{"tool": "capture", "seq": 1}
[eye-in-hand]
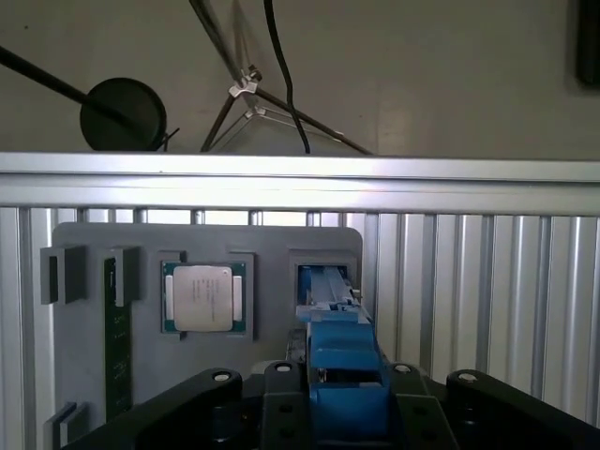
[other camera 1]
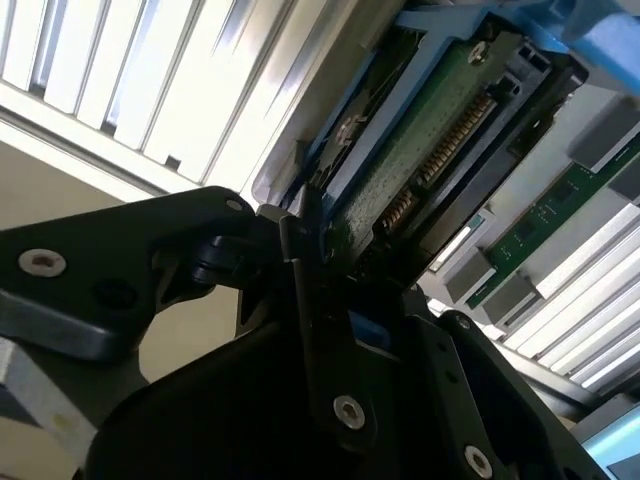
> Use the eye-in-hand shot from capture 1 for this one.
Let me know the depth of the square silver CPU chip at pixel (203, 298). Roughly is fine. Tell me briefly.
Looks like 23 centimeters.
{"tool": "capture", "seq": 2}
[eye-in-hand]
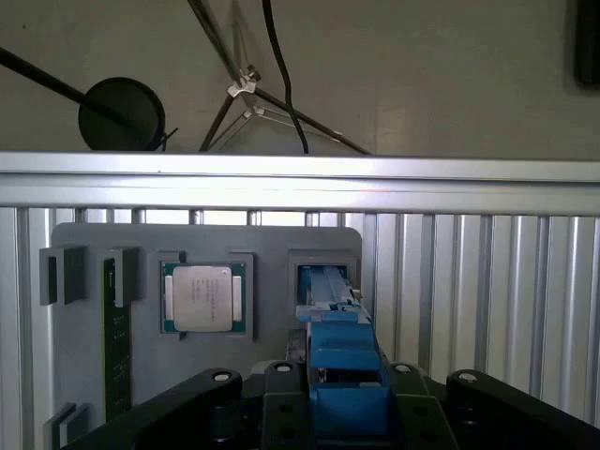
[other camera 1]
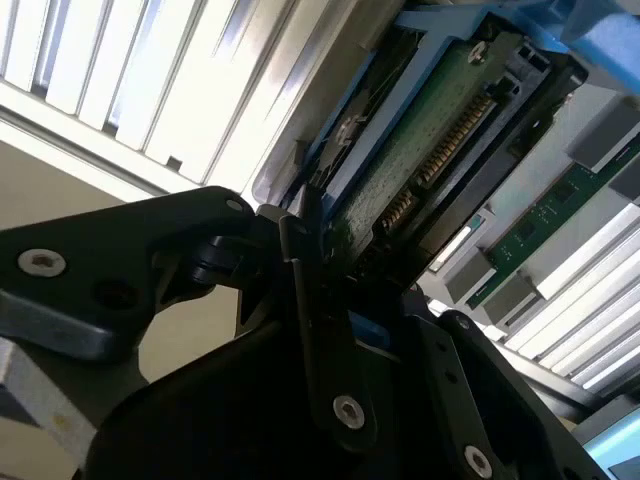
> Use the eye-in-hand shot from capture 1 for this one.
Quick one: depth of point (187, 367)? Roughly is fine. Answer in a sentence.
The depth is 25 centimeters.
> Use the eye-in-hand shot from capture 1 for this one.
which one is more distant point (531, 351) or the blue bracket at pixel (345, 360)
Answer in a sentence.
My answer is point (531, 351).
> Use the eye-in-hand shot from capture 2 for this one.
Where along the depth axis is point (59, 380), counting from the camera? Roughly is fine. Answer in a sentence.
The camera is 25 centimeters from point (59, 380).
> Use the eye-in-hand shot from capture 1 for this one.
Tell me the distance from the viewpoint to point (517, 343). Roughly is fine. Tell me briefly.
26 centimeters, roughly.
